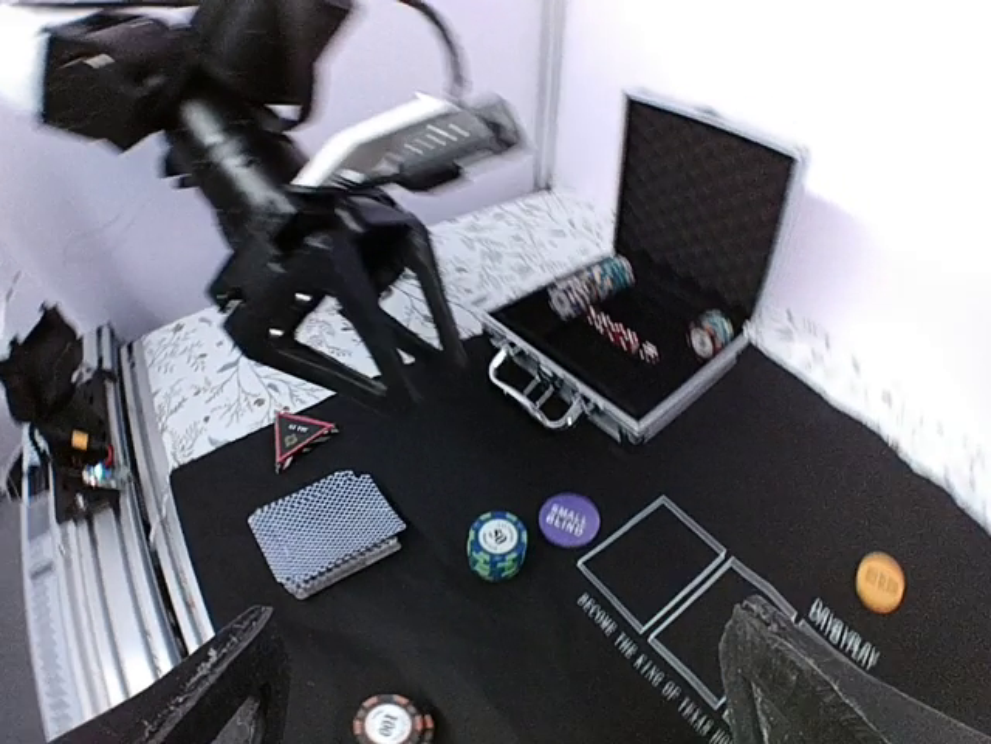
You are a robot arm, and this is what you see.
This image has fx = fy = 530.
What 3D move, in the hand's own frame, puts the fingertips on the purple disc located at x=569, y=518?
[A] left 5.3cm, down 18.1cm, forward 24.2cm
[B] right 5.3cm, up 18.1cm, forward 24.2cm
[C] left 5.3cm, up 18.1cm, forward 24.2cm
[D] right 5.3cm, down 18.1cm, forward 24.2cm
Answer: [D]
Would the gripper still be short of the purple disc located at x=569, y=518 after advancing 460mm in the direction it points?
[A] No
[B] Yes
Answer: [A]
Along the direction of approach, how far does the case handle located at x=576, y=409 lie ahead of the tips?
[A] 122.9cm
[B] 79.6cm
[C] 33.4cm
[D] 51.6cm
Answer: [C]
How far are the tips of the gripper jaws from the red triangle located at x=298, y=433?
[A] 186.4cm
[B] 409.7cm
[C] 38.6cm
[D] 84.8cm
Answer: [C]
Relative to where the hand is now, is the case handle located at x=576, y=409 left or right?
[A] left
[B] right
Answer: [B]
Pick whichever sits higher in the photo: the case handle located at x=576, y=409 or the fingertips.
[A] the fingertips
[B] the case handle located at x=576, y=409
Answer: [B]
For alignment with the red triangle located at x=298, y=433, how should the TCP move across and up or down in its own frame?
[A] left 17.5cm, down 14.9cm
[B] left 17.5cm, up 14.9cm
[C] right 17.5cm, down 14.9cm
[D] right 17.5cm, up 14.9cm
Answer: [A]
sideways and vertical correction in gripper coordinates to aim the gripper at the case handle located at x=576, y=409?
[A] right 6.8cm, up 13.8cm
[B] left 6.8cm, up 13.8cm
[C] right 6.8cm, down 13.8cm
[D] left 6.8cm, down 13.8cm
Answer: [C]
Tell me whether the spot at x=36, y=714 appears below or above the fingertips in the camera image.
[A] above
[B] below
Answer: [B]
